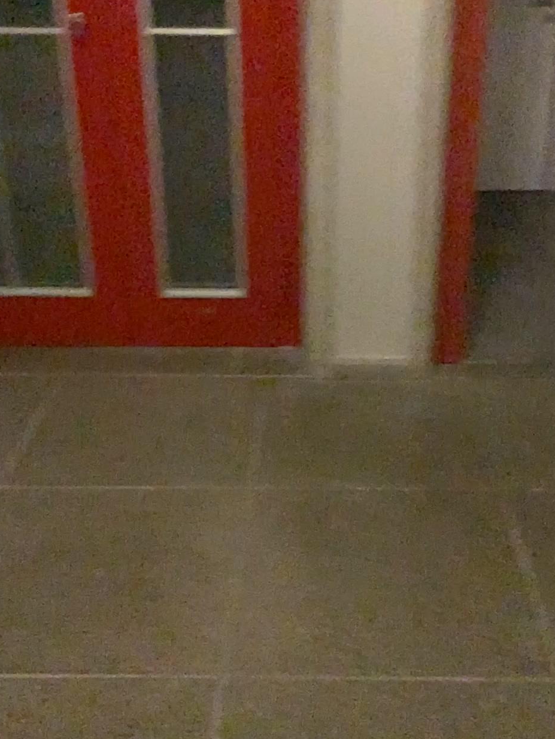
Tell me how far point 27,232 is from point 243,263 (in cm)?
74

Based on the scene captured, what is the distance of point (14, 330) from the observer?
133 inches

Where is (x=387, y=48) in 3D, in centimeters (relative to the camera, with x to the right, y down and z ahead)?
(32, -93, 272)

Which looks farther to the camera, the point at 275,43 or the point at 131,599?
the point at 275,43

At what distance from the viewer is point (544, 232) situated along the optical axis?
454cm

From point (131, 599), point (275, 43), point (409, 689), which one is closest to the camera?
point (409, 689)

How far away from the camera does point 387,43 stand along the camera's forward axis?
2.71m

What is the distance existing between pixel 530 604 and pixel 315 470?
0.74m

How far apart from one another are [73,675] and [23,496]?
696mm

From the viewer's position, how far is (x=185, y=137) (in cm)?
311

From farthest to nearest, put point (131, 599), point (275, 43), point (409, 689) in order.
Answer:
point (275, 43) → point (131, 599) → point (409, 689)

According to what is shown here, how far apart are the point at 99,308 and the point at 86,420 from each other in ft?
1.96

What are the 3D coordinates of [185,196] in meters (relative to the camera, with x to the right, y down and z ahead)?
(-0.31, -0.58, 3.20)

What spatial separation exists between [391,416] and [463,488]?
43cm

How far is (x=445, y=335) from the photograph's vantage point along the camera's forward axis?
10.5 feet

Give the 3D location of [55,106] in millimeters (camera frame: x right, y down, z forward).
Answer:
(-719, -851, 3077)

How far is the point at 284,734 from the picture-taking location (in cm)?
178

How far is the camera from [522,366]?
316 centimetres

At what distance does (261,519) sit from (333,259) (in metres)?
0.95

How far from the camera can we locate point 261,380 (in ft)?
10.2

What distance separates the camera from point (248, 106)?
3.04 m
